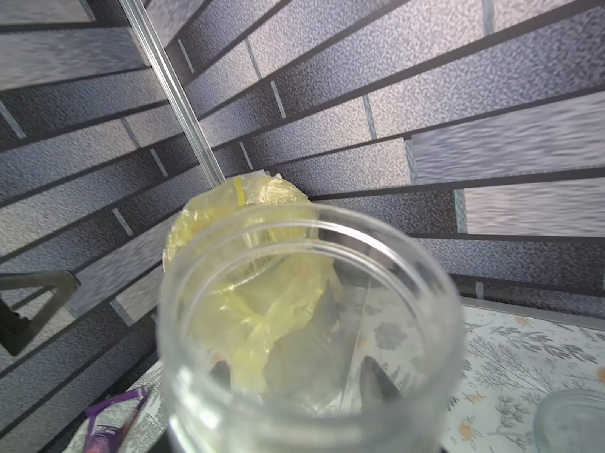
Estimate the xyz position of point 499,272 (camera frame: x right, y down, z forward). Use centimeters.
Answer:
(34.5, 7.5, 46.3)

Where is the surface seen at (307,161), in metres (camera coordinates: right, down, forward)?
(0.012, -0.138, 0.579)

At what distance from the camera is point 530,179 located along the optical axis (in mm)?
377

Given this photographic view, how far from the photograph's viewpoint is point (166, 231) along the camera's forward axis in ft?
2.248

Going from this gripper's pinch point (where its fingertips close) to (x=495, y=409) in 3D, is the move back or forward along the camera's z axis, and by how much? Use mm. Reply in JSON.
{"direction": "forward", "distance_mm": 241}

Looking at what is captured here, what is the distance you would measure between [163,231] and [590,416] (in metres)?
0.780

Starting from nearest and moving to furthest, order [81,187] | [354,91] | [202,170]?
[354,91] → [81,187] → [202,170]

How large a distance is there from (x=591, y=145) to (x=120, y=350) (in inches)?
36.69

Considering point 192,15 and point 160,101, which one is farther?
point 160,101

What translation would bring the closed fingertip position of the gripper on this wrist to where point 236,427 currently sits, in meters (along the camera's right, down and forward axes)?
(-0.031, 0.046, 0.035)

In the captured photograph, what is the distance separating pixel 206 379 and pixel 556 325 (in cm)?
50.4

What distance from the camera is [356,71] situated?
0.433 metres

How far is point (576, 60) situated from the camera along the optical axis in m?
0.302

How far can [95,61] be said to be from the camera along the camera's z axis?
22.01 inches

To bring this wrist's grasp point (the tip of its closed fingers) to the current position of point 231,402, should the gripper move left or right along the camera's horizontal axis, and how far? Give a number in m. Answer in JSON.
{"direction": "left", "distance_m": 0.047}

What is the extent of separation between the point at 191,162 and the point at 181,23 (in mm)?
311

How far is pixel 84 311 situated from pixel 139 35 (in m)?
0.635

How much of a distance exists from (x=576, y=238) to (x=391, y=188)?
0.868ft

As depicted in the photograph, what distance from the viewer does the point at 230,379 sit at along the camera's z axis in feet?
0.277

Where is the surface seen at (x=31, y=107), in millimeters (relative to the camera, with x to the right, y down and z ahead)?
(-538, -221, 479)

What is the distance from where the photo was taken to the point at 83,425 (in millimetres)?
476

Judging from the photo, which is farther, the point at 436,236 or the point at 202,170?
the point at 202,170

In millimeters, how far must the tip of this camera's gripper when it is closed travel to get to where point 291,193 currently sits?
372

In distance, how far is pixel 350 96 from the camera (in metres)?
0.457

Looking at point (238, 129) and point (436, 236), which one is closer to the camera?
point (436, 236)

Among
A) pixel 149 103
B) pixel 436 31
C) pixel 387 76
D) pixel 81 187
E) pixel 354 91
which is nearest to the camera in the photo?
pixel 436 31

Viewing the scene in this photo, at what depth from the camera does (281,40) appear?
47.5 centimetres
